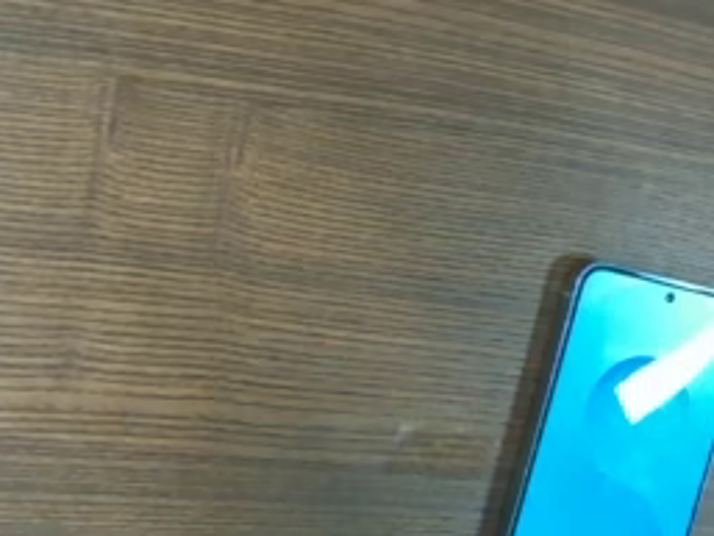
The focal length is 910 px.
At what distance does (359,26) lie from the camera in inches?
10.34

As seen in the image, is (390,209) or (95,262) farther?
(390,209)

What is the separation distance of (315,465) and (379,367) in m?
0.036

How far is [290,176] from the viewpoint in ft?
0.858

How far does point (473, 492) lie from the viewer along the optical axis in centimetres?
29.7

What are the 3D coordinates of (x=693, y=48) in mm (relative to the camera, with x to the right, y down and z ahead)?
(110, -72, 302)

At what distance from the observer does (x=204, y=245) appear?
256 mm

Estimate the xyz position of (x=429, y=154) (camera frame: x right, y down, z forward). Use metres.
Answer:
(0.021, -0.035, 0.275)

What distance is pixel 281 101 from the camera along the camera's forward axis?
25.8 centimetres

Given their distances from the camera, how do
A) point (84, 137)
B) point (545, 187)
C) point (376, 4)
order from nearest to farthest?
point (84, 137) < point (376, 4) < point (545, 187)

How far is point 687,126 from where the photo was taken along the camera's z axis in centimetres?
30.5

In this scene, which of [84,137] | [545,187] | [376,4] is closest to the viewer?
[84,137]

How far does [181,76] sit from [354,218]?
0.213 feet

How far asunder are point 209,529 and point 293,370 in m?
0.054

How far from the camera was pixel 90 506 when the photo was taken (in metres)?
0.255

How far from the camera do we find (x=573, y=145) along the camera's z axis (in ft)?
0.957

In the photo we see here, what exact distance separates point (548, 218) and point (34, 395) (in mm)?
165

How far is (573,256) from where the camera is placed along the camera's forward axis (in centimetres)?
29.7

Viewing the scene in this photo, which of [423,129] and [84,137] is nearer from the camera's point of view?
[84,137]

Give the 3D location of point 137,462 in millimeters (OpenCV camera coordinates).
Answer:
(-64, 56, 258)

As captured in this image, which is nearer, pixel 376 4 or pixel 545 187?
pixel 376 4

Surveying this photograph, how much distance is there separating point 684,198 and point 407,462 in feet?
0.421
